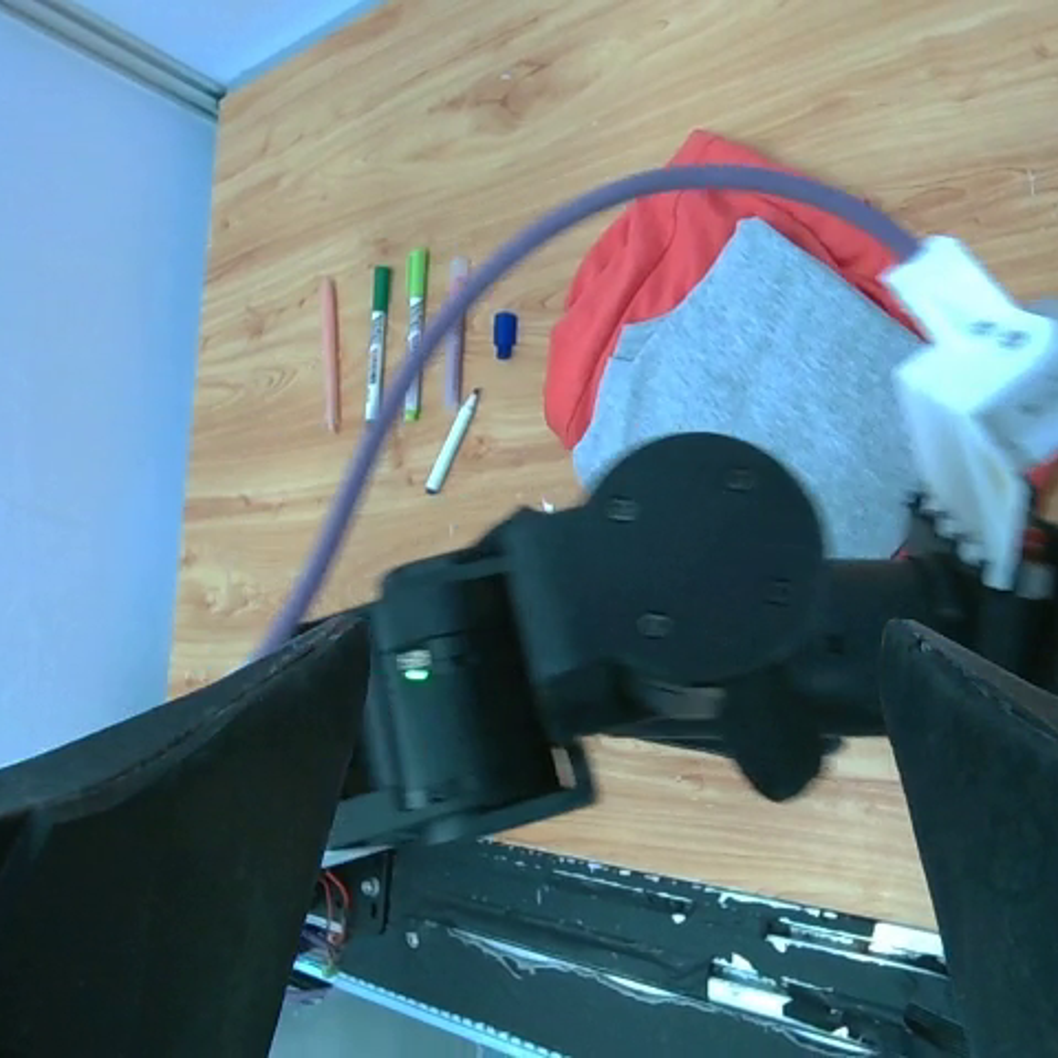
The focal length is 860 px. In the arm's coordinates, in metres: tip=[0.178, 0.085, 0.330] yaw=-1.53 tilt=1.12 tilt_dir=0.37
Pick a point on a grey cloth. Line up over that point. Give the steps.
Grey cloth: pixel (779, 358)
Where the gripper would land: (693, 640)
Offset right in the image ≈ -0.089 m, ignoring height (the point only appears right of the landing spot because of the viewpoint)
Offset up in the image ≈ 0.154 m
Image right, in the arm's axes = (cos(yaw), sin(yaw)) = (cos(-1.53), sin(-1.53)) = (0.041, -0.999)
Image up, in the arm's axes = (-sin(yaw), cos(yaw)) = (0.999, 0.041)
Move = offset right × image right + offset up × image up = -0.089 × (0.041, -0.999) + 0.154 × (0.999, 0.041) = (0.150, 0.095) m
Goal = tip + move = (0.178, 0.085) + (0.150, 0.095) = (0.328, 0.180) m
Length of the move = √(0.150² + 0.095²) = 0.178 m
Lined up before the move (within 0.02 m)? 0.178 ≥ 0.02, so no
